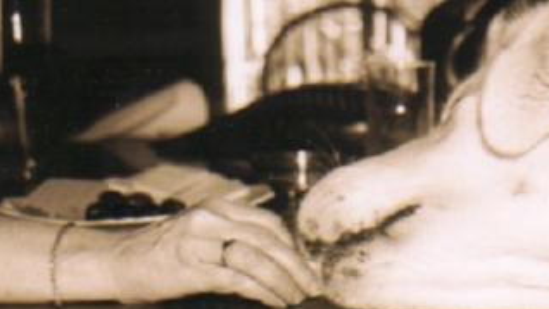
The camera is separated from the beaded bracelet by 0.935 m.
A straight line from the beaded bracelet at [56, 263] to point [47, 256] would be 0.008 m long.
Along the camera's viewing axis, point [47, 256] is 0.934 m out.
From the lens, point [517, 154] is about 0.890 m away.
